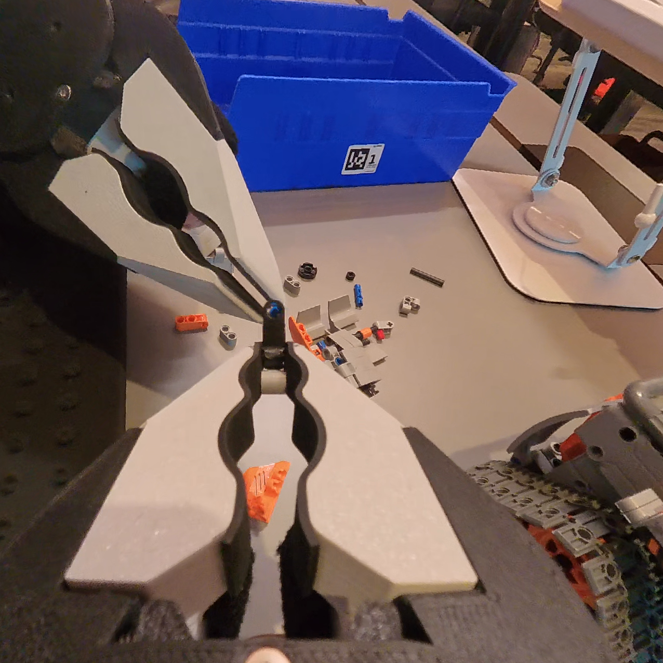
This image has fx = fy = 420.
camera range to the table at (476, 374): 0.33 m
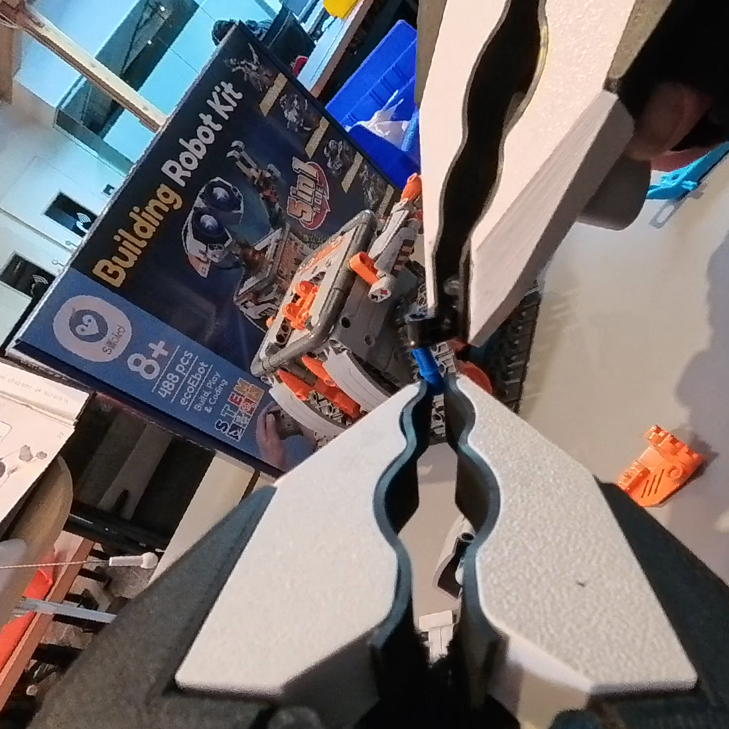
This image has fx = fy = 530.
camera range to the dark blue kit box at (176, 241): 0.45 m
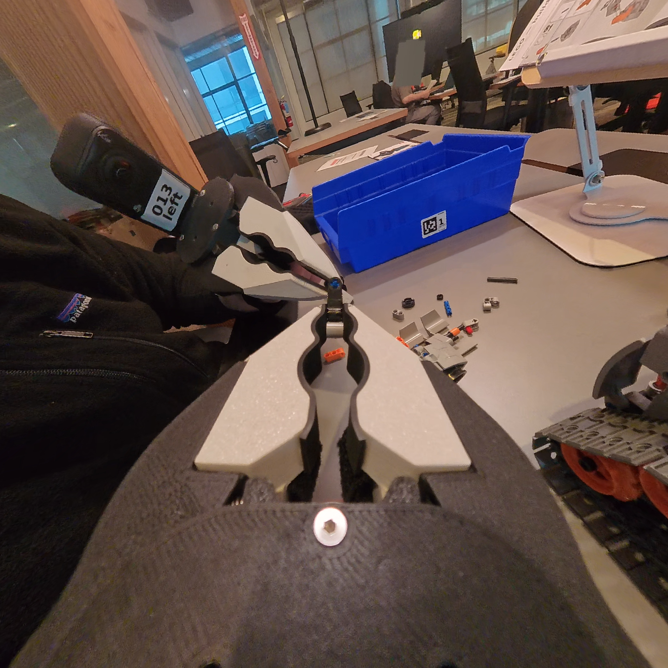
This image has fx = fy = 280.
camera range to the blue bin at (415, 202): 0.39 m
